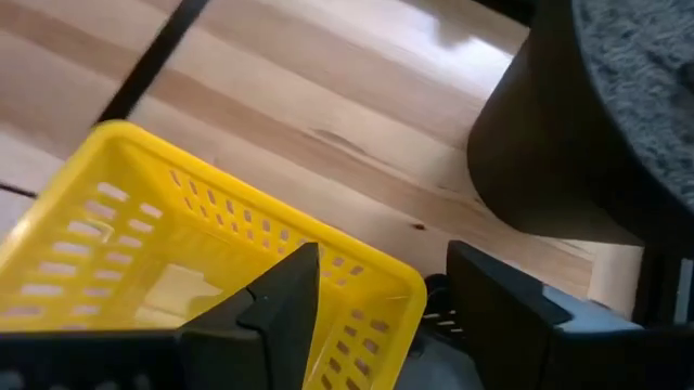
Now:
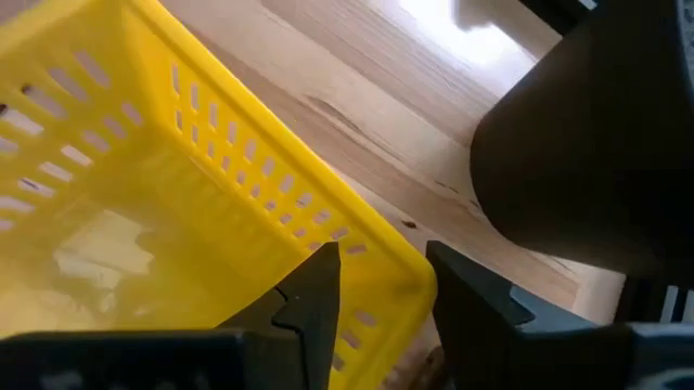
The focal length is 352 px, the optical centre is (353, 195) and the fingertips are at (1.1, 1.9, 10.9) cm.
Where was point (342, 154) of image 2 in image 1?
[352, 175]
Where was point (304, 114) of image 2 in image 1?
[314, 146]
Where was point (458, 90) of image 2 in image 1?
[447, 102]
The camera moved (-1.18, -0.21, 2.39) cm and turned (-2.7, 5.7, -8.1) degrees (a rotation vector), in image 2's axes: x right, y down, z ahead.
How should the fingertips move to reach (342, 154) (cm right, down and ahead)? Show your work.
Same point in image 1: (352, 175)
Lens distortion: small
Corrected for the turn = (352, 175) rotated by (2.7, -5.7, 8.1) degrees = (321, 156)
Shift in x = 321 - 342 = -21 px
Pixels from centre = 321 - 353 = -32 px
Depth = (focal length * move right - pixels from centre * move ahead) / shift = (352 * (-1.18) - (-32) * 2.39) / (-21) = (-415.36 - (-76.48)) / (-21) = -338.88 / (-21) = 16.1 cm
Right of the camera = (x - centre x) * depth / focal length = (342 - 353) * 16.1 / 352 = -0.5 cm
Down from the camera = (y - centre y) * depth / focal length = (154 - 195) * 16.1 / 352 = -1.9 cm
Offset = (right, down, depth) - fingertips = (-0.5, -1.9, 16.1) - (1.1, 1.9, 10.9) = (-1.6, -3.8, 5.2) cm
Between the fingers? no
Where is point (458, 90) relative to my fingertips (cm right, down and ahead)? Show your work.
Same point in image 1: (447, 102)
Lens distortion: small
Corrected for the turn = (447, 102) rotated by (2.7, -5.7, 8.1) degrees = (424, 98)
Shift in x = 424 - 458 = -34 px
Pixels from centre = 424 - 353 = 71 px
Depth = (focal length * move right - pixels from centre * move ahead) / shift = (352 * (-1.18) - 71 * 2.39) / (-34) = (-415.36 - 169.69) / (-34) = -585.05 / (-34) = 17.2 cm
Right of the camera = (x - centre x) * depth / focal length = (458 - 353) * 17.2 / 352 = 5.1 cm
Down from the camera = (y - centre y) * depth / focal length = (90 - 195) * 17.2 / 352 = -5.1 cm
Offset = (right, down, depth) - fingertips = (5.1, -5.1, 17.2) - (1.1, 1.9, 10.9) = (4.0, -7.0, 6.3) cm
Between the fingers? no
